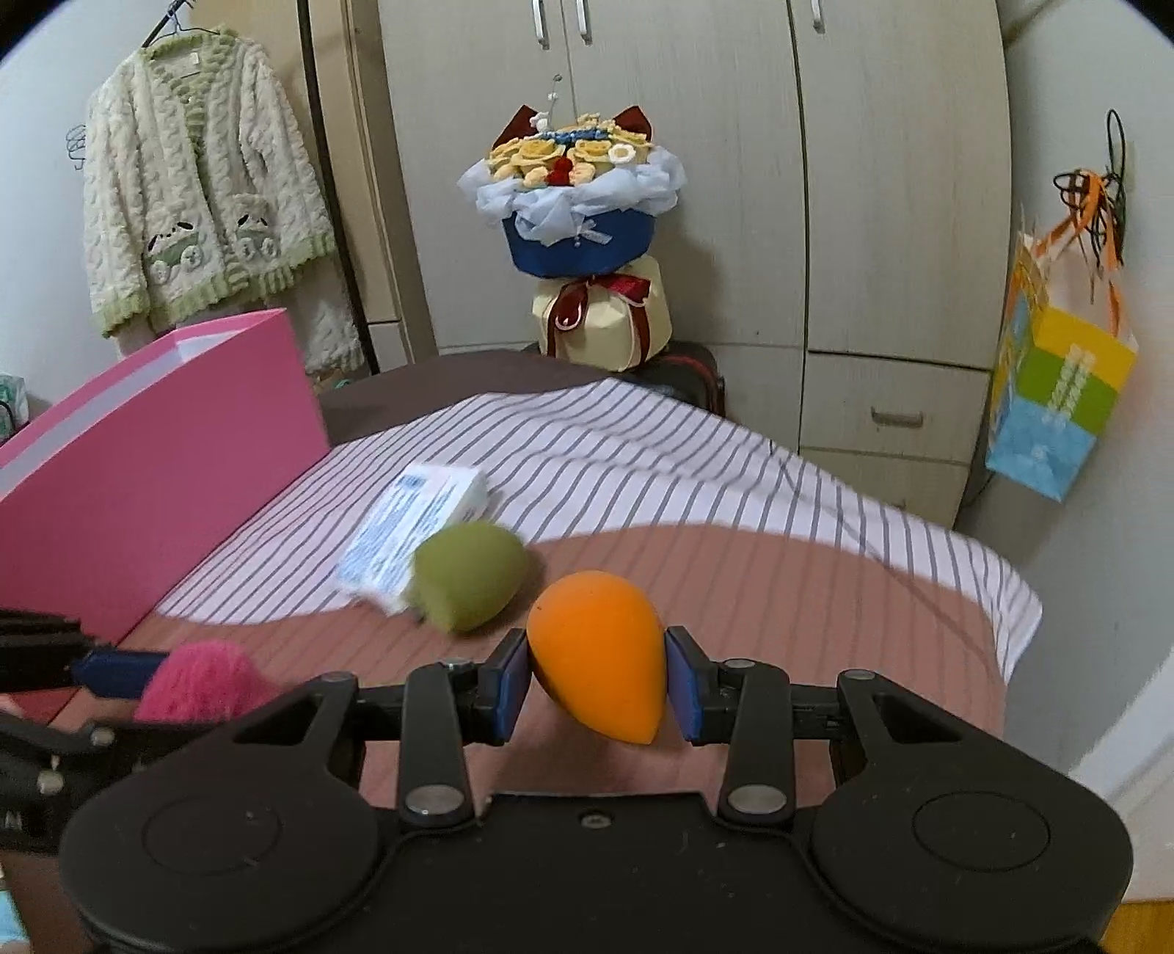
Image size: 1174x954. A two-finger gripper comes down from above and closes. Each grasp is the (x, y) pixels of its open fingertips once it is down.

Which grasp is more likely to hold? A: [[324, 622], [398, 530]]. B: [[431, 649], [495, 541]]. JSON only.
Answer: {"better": "B", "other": "finger_hits_object"}

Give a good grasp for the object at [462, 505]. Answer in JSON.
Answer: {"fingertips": [[401, 619], [490, 489]]}

